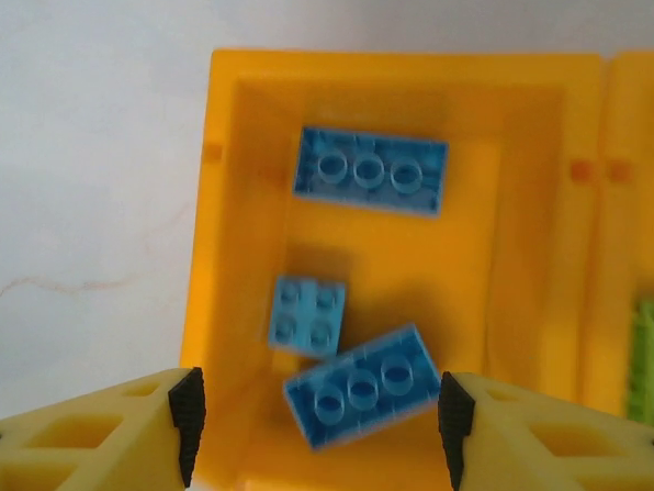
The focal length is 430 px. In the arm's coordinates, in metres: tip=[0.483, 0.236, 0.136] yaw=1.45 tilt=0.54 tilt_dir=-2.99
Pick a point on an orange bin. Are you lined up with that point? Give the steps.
Orange bin: pixel (489, 275)
Where the gripper would land: (359, 320)
Error right in the image ≈ 0.058 m
Error up in the image ≈ 0.022 m
Image right, in the arm's axes = (cos(yaw), sin(yaw)) = (cos(1.45), sin(1.45)) = (0.121, 0.993)
Image up, in the arm's axes = (-sin(yaw), cos(yaw)) = (-0.993, 0.121)
Move = error right * image right + error up * image up = 0.058 * (0.121, 0.993) + 0.022 * (-0.993, 0.121) = (-0.015, 0.060) m
New position = tip + move = (0.483, 0.236) + (-0.015, 0.060) = (0.468, 0.296) m
Length of the move = sqrt((-0.015)^2 + 0.060^2) = 0.062 m
Lined up (within 0.02 m)? 0.062 >= 0.02, so no
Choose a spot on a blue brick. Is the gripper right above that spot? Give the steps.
Blue brick: pixel (378, 383)
Where the gripper would land: (359, 320)
Error right in the image ≈ 0.009 m
Error up in the image ≈ -0.024 m
Image right, in the arm's axes = (cos(yaw), sin(yaw)) = (cos(1.45), sin(1.45)) = (0.121, 0.993)
Image up, in the arm's axes = (-sin(yaw), cos(yaw)) = (-0.993, 0.121)
Move = error right * image right + error up * image up = 0.009 * (0.121, 0.993) + (-0.024) * (-0.993, 0.121) = (0.025, 0.006) m
New position = tip + move = (0.483, 0.236) + (0.025, 0.006) = (0.508, 0.242) m
Length of the move = sqrt(0.025^2 + 0.006^2) = 0.026 m
Lined up (within 0.02 m)? 0.026 >= 0.02, so no
